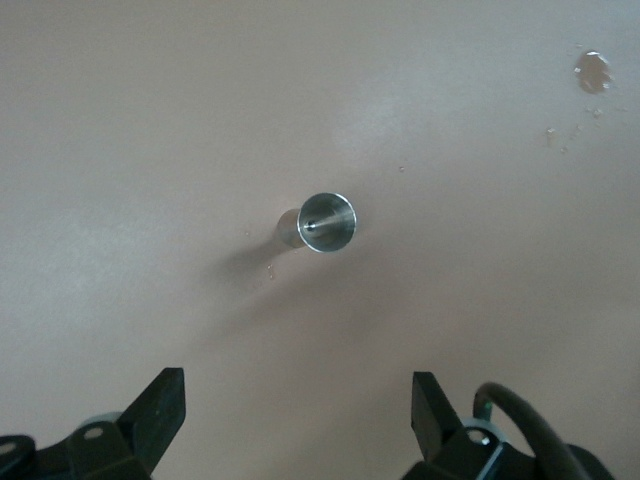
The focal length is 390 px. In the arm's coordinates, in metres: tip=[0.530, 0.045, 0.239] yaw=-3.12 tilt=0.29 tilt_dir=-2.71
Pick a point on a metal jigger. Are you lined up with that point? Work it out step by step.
Metal jigger: pixel (323, 225)
Spot straight below the gripper: (250, 312)
Offset right in the image: about 0.051 m
Offset up in the image: about 0.082 m
Image right, in the arm's axes = (cos(yaw), sin(yaw)) = (cos(-3.12), sin(-3.12)) = (-1.000, -0.022)
Image up, in the arm's axes = (-sin(yaw), cos(yaw)) = (0.022, -1.000)
Move = offset right * image right + offset up * image up = 0.051 * (-1.000, -0.022) + 0.082 * (0.022, -1.000) = (-0.049, -0.083) m
New position = tip + move = (0.530, 0.045) + (-0.049, -0.083) = (0.481, -0.038) m
Distance to move = sqrt((-0.049)^2 + (-0.083)^2) = 0.096 m
Lined up (within 0.02 m)? 0.096 >= 0.02, so no
